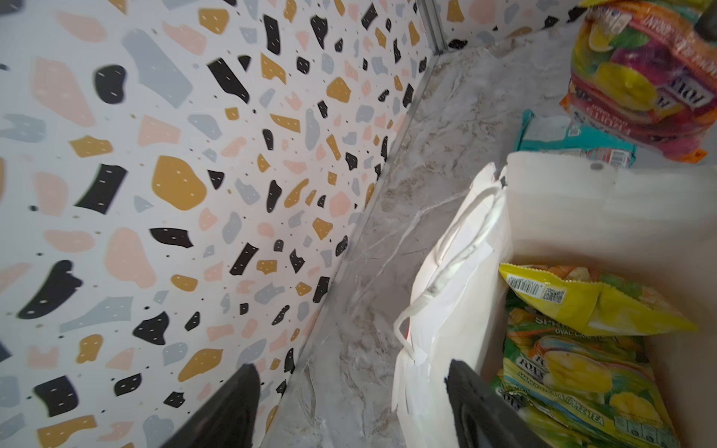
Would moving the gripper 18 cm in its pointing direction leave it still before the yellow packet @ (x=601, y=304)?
no

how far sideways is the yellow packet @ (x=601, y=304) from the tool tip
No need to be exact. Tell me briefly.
Around 22 cm right.

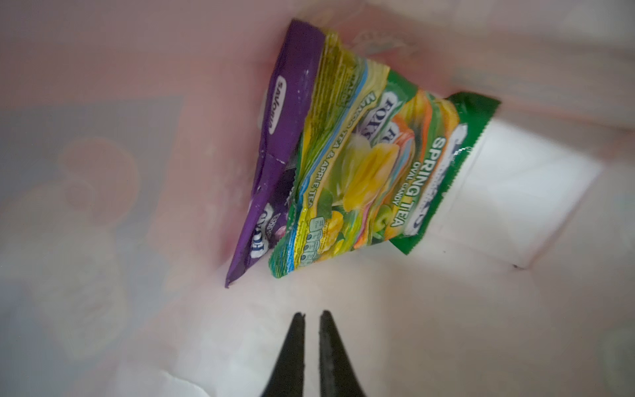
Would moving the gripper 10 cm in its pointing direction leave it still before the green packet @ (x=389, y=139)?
no

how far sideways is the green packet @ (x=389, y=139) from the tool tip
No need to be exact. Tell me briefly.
Around 4 cm right.

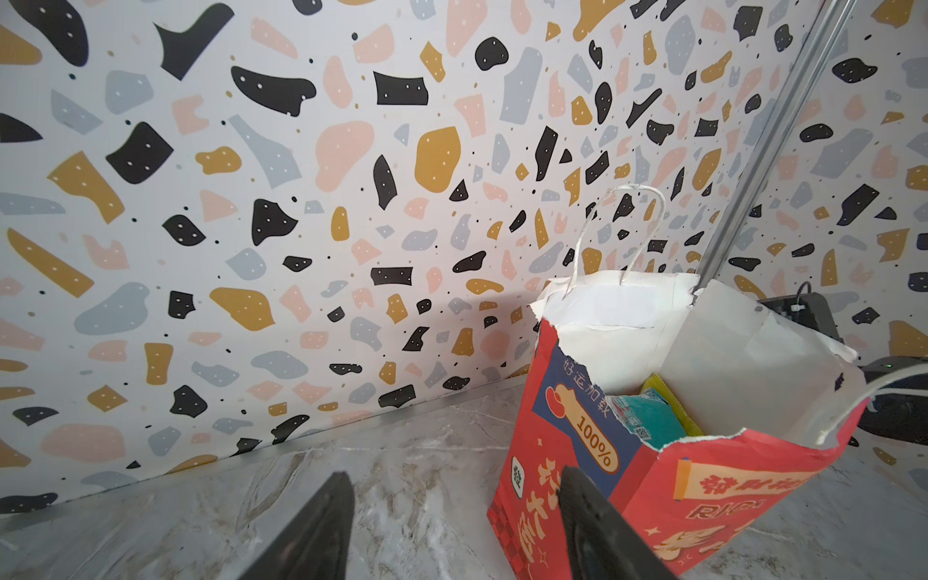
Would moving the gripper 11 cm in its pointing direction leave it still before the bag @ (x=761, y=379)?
yes

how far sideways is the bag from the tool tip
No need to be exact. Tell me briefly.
Around 27 cm right.

